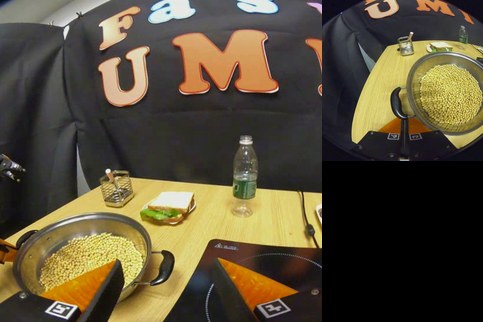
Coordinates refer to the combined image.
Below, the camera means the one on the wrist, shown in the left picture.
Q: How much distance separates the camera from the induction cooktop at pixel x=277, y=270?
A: 19.4 cm
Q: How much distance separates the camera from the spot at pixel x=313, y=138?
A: 49.6 cm
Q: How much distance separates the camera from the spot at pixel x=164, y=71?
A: 67.6 cm
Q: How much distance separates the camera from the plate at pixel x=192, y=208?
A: 50.9 cm
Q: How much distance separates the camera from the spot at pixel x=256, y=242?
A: 33.2 cm
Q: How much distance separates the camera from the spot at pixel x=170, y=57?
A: 63.8 cm
